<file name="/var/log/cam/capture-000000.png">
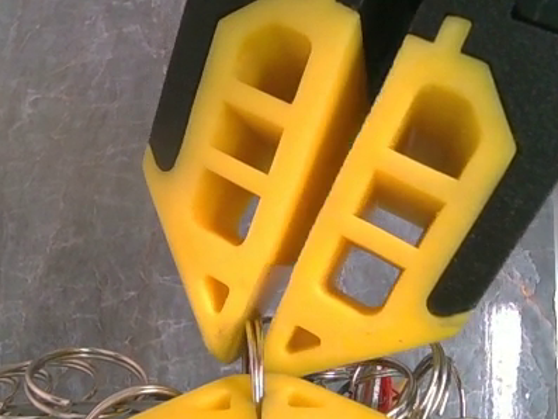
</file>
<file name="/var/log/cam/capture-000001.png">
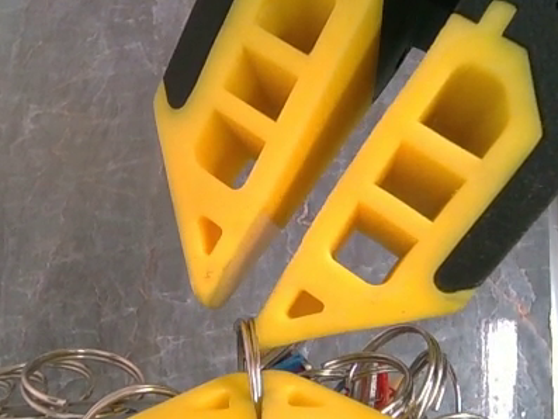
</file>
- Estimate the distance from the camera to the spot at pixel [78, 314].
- 292 millimetres
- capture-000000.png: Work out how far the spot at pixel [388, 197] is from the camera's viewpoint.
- 90 millimetres
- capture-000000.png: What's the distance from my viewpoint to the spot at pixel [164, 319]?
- 287 millimetres
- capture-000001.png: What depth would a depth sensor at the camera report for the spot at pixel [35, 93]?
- 367 millimetres
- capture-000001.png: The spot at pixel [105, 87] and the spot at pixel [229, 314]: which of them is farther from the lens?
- the spot at pixel [105, 87]
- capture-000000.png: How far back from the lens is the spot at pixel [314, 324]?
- 89 millimetres
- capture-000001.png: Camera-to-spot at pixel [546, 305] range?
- 306 millimetres
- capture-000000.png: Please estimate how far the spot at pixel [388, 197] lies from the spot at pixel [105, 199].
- 259 millimetres
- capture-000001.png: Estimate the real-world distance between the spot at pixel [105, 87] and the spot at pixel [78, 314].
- 161 millimetres
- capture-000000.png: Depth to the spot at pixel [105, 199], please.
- 319 millimetres
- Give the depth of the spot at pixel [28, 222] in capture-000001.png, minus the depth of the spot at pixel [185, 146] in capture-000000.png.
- 229 millimetres
